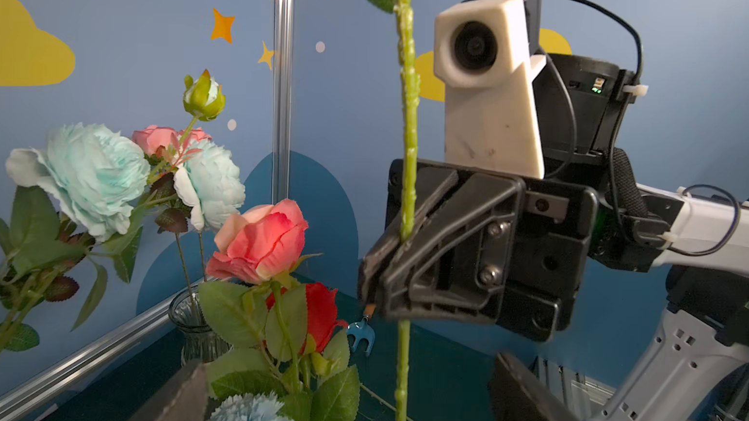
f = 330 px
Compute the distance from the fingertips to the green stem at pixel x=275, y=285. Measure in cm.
15.9
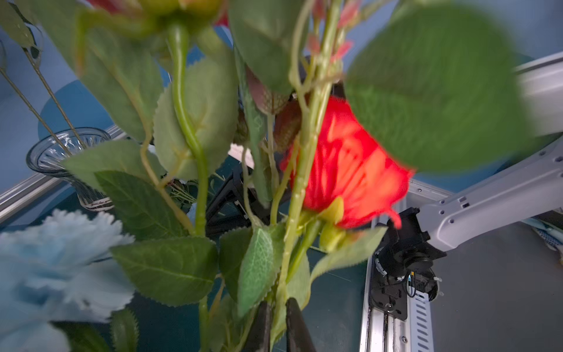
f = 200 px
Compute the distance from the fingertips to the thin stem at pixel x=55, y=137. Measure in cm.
38.1
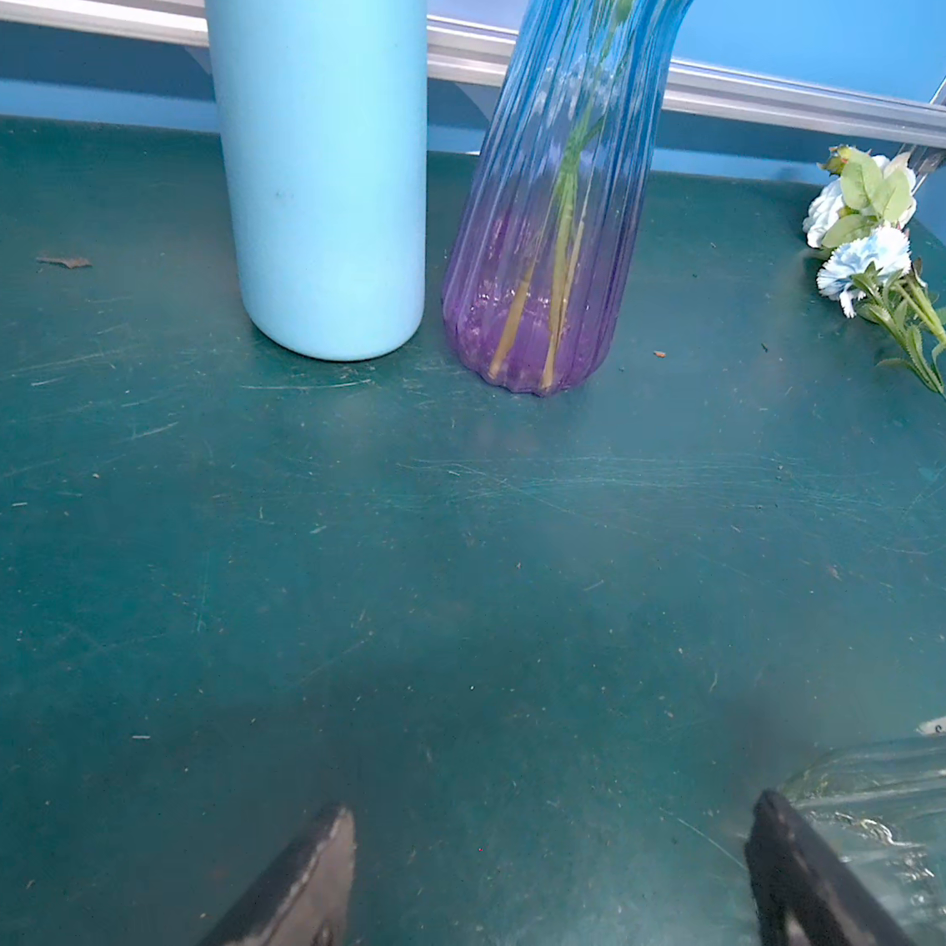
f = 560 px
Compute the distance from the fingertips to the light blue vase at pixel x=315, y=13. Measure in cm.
23.7
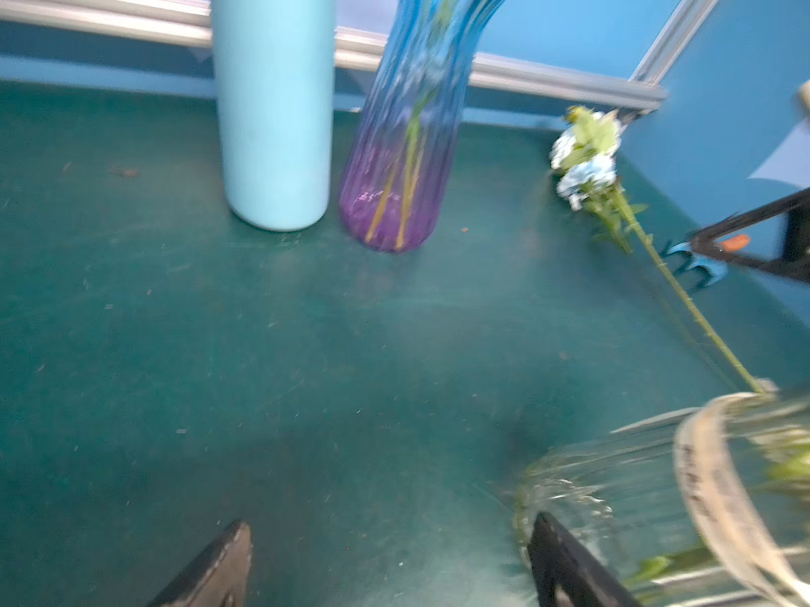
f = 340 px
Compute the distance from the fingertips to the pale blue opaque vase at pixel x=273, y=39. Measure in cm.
25.6
